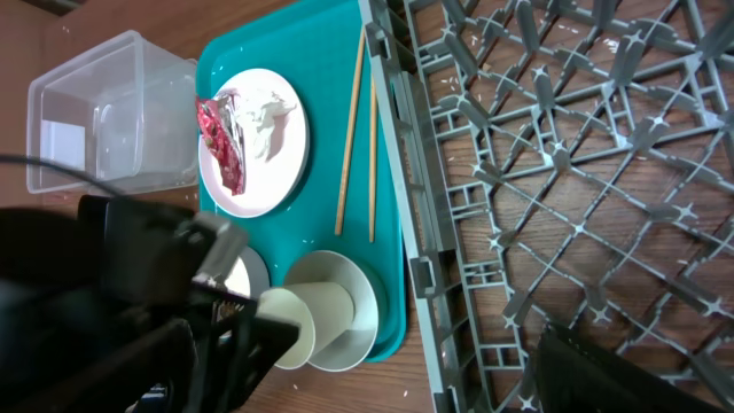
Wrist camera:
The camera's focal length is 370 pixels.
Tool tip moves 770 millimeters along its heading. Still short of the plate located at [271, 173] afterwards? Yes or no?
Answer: No.
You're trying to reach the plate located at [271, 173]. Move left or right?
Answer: left
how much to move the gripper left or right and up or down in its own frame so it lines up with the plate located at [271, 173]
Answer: Left by 119 millimeters; down by 87 millimeters.
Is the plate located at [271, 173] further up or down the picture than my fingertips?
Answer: Up.
